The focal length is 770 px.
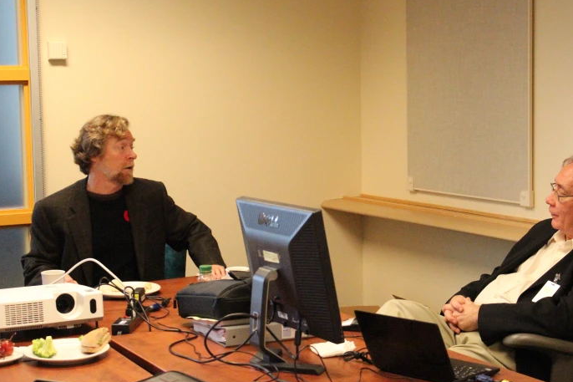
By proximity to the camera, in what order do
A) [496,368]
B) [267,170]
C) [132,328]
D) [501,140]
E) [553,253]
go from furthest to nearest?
1. [267,170]
2. [501,140]
3. [553,253]
4. [132,328]
5. [496,368]

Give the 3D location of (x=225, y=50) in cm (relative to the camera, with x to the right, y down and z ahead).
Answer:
(-37, -87, 477)

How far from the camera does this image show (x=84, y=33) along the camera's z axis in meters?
4.33

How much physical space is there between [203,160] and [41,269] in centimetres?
169

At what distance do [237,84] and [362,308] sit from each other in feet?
5.54

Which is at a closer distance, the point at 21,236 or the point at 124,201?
the point at 124,201

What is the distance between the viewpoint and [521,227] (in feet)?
13.0

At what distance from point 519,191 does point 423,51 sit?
1094mm

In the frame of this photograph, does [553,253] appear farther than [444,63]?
No

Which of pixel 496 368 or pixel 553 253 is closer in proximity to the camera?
pixel 496 368

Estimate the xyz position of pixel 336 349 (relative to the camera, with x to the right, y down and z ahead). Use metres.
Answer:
(0.14, 0.46, 2.22)

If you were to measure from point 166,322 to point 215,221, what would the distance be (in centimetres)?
223

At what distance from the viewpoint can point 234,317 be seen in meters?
2.31

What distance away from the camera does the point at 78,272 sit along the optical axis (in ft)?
10.9

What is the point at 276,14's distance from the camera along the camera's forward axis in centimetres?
492

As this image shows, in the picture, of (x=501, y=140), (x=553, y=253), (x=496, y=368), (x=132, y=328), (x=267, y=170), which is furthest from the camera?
(x=267, y=170)

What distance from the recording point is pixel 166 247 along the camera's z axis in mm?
3744

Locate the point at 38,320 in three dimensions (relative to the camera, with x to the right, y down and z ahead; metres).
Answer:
(-0.76, 0.40, 2.37)

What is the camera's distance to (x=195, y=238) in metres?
3.63

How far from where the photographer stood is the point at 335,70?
515 centimetres

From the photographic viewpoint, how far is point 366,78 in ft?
17.1

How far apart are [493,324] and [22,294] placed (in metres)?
1.58

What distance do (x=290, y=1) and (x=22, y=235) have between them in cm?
219
